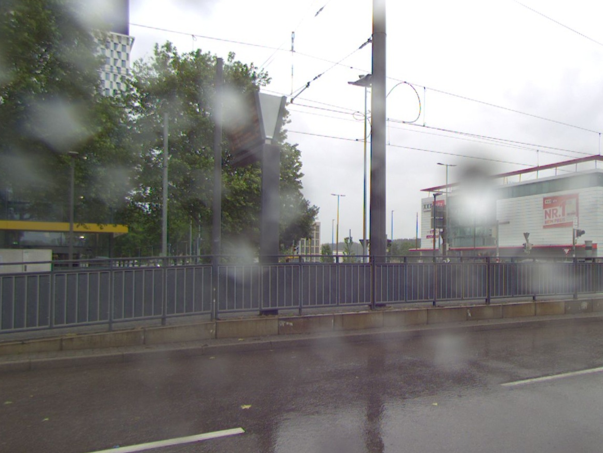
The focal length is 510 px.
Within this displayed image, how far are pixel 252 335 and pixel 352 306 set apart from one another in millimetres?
2067

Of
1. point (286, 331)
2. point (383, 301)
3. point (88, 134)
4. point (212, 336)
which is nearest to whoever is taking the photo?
point (212, 336)

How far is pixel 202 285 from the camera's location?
7980 millimetres

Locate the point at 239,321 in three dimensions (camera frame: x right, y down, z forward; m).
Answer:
(-0.93, 1.40, 7.97)

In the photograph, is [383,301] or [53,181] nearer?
[383,301]

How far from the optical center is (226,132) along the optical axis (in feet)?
32.6

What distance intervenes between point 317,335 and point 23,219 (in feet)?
162

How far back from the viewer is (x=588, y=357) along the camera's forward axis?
38.0ft

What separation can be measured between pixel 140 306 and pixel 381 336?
148 inches

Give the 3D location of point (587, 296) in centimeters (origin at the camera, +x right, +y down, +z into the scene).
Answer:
(686, 159, 1151)

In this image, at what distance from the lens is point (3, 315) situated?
22.8 ft

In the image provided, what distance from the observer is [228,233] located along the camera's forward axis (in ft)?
125

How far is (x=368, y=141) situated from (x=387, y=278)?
101 inches

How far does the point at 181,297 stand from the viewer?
780cm

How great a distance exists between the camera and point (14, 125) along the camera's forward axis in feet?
104

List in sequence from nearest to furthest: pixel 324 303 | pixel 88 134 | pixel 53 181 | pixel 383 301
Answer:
pixel 324 303 < pixel 383 301 < pixel 88 134 < pixel 53 181

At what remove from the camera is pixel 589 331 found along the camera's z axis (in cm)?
1135

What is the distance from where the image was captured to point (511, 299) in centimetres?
1047

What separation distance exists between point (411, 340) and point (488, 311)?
223cm

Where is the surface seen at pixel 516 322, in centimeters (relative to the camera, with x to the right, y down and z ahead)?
(431, 185, 977)

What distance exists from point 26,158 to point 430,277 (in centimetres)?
3010

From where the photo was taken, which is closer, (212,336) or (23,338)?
(23,338)

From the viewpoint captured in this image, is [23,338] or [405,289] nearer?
[23,338]
